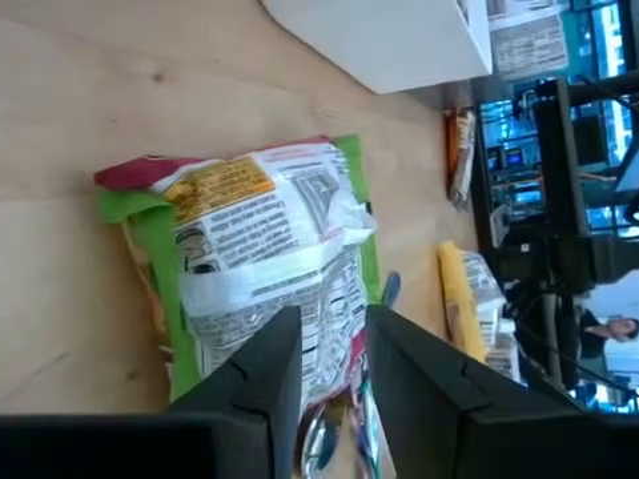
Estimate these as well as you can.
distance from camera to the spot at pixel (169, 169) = 4.6 inches
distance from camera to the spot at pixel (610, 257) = 23.9 inches
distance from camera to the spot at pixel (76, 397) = 4.3 inches
